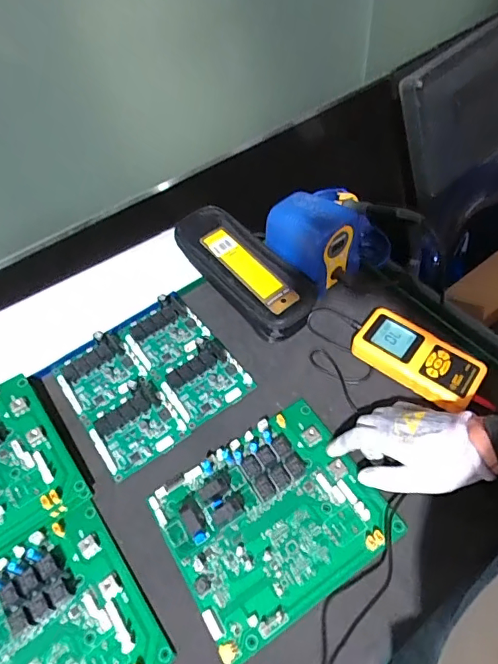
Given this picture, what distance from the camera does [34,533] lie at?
471 mm

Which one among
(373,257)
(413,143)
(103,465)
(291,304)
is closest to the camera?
(103,465)

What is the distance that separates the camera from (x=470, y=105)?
954 mm

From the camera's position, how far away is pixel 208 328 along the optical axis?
609 millimetres

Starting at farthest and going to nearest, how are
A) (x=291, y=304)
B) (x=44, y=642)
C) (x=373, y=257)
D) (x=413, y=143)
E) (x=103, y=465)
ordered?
(x=413, y=143), (x=373, y=257), (x=291, y=304), (x=103, y=465), (x=44, y=642)

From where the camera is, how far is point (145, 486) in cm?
49.9

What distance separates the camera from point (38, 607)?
16.95 inches

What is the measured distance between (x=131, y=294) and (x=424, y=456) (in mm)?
651

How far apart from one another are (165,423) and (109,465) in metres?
0.074

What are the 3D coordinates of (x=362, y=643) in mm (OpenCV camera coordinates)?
(97, 268, 404)

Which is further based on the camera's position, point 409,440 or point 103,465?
point 103,465

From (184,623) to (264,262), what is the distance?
40.9 centimetres

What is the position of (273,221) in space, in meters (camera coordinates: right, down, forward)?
(0.032, -0.144, 0.604)

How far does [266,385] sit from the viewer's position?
55.7 centimetres

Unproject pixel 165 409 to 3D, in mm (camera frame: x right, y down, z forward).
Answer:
(-97, 90, 543)

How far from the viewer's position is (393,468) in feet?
1.482

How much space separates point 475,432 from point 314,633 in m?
0.226

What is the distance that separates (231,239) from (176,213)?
14.72 inches

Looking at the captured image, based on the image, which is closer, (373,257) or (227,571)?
(227,571)

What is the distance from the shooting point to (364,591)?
1.396 feet

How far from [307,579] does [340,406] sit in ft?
0.598

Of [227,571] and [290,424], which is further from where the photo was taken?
[290,424]

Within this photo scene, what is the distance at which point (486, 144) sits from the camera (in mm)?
1036
